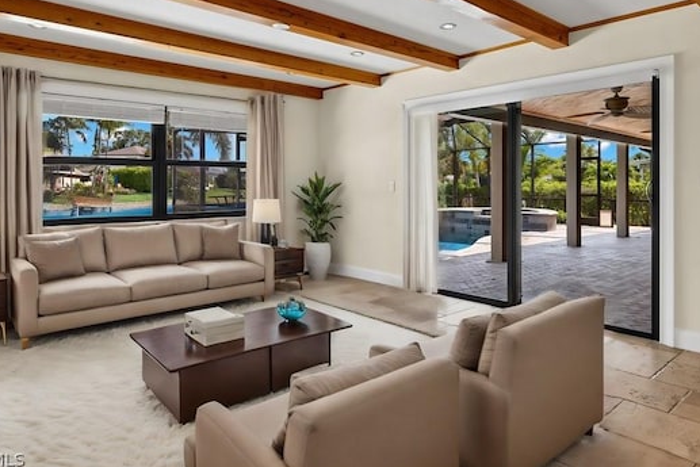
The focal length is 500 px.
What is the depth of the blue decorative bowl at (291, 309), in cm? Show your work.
Edge pixels: (276, 308), (307, 308)
Real span ≈ 21.1 cm
Apparent span = 307 - 276 = 31 px
Distance = focal length · real span / apparent span = 500 · 21.1 / 31 = 340.3 cm
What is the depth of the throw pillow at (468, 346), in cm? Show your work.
Edge pixels: (478, 314), (464, 368)
Real span ≈ 24.5 cm
Apparent span = √((478 - 464)² + (368 - 314)²) = 56 px
Distance = focal length · real span / apparent span = 500 · 24.5 / 56 = 218.8 cm
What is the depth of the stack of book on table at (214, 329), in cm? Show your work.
Edge pixels: (184, 331), (244, 320)
Real span ≈ 37.2 cm
Apparent span = √((244 - 184)² + (331 - 320)²) = 61 px
Distance = focal length · real span / apparent span = 500 · 37.2 / 61 = 304.9 cm
